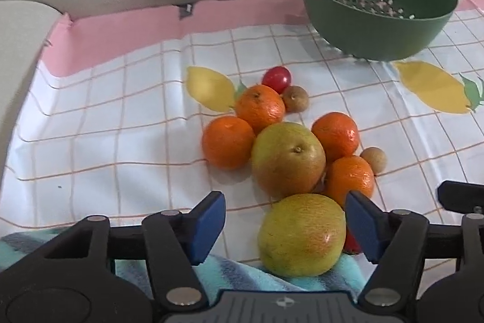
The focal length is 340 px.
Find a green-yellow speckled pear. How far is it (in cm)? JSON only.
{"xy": [301, 237], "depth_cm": 21.7}
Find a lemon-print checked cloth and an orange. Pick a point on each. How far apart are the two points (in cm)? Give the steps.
Lemon-print checked cloth: at (107, 134), depth ≈ 29.4 cm
Orange: at (228, 136), depth ≈ 27.3 cm
Difference across the image ≈ 12.4 cm
Depth difference = 29.4 - 27.3 = 2.1 cm
Total distance = sqrt(difference across the image^2 + depth difference^2) = sqrt(12.4^2 + 2.1^2) = 12.6 cm
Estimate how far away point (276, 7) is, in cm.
43.1
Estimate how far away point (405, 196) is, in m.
0.289
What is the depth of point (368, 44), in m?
0.337
